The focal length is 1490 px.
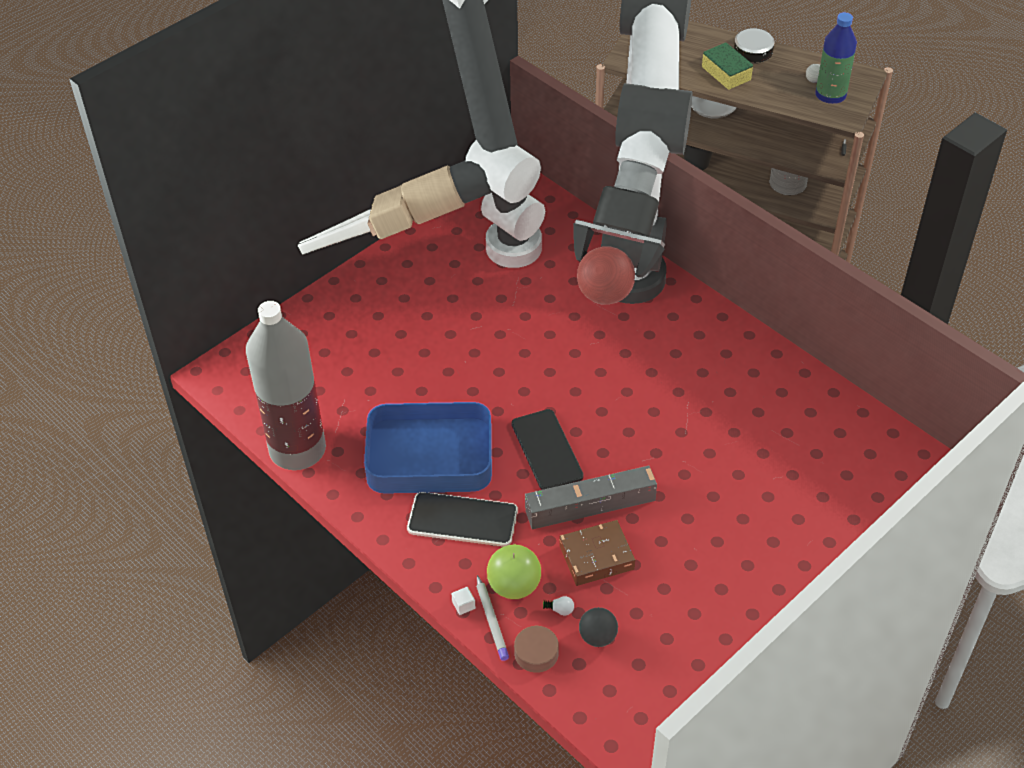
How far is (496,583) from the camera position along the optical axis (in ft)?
6.82

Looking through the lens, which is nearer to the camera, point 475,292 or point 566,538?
point 566,538

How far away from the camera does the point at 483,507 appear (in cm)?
221.1

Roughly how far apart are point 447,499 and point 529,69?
79.8 cm

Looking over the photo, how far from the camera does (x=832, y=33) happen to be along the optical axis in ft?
9.96

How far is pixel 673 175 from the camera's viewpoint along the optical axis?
95.02 inches

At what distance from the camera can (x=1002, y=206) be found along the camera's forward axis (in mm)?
3933

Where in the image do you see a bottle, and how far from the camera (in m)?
[285,390], 2.130 m

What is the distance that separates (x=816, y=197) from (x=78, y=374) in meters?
1.79

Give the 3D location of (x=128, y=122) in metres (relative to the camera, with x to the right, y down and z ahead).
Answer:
(-0.525, -0.358, 2.041)

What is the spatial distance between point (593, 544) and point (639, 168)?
1.765 ft

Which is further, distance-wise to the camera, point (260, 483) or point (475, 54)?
point (260, 483)

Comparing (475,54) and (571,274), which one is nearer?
(475,54)

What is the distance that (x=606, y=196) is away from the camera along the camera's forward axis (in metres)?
2.09

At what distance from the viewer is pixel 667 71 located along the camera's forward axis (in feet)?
6.94

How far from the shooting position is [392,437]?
2.31m

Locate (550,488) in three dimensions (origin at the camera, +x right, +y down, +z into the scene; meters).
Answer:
(0.056, 0.153, 2.188)

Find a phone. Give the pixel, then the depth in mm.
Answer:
[462,519], 2197 mm

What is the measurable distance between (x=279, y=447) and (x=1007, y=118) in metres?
2.72
